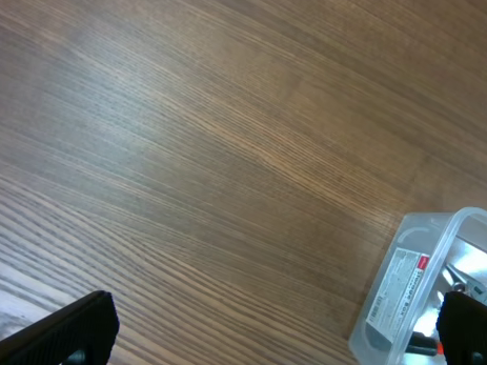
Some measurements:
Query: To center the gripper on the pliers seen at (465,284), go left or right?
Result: right
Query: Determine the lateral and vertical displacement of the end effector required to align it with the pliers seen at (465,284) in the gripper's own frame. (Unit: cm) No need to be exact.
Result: right: 21 centimeters, down: 20 centimeters
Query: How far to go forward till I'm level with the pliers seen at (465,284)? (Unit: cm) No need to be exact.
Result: 23 centimeters
